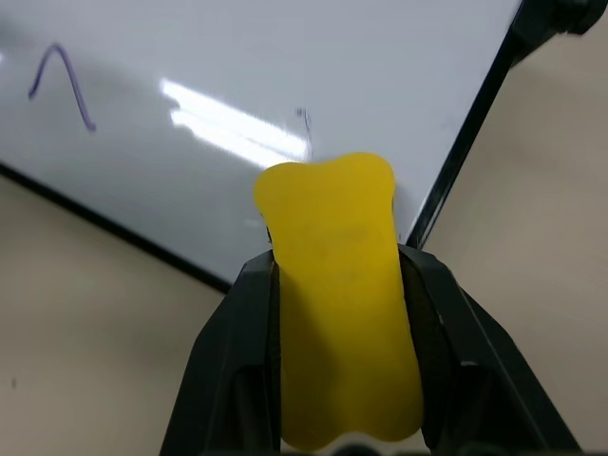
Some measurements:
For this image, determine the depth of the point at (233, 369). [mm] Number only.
60
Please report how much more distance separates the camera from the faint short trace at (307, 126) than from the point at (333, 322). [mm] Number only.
39
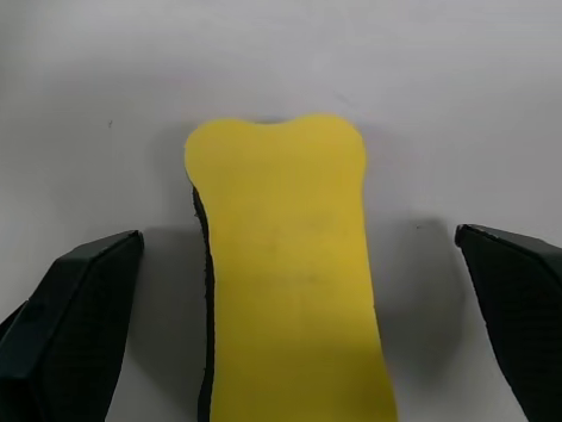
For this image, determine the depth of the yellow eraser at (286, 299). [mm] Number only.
87
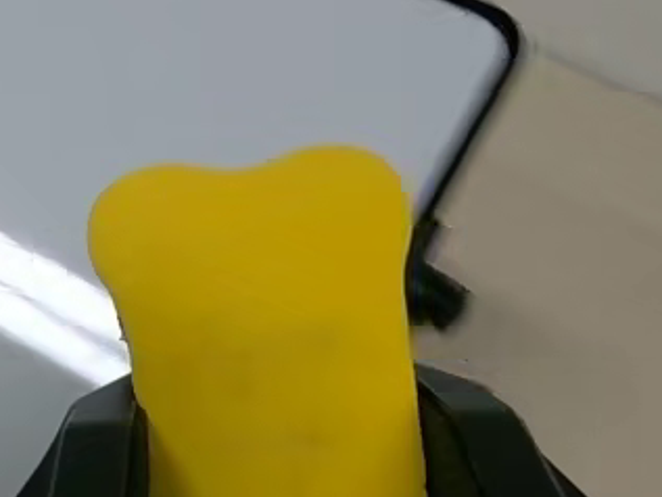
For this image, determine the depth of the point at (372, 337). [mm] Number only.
90
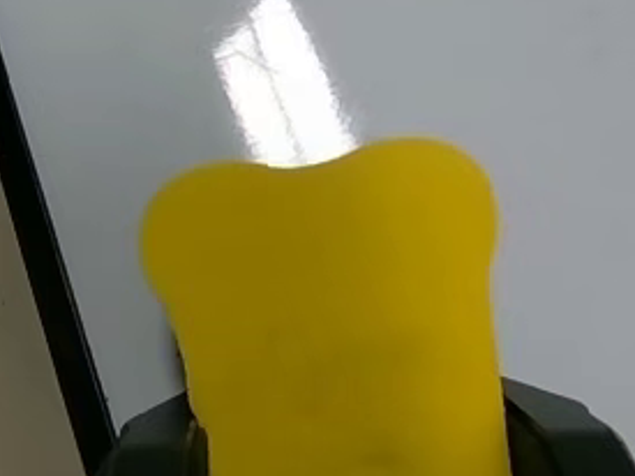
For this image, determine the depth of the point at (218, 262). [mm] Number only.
87
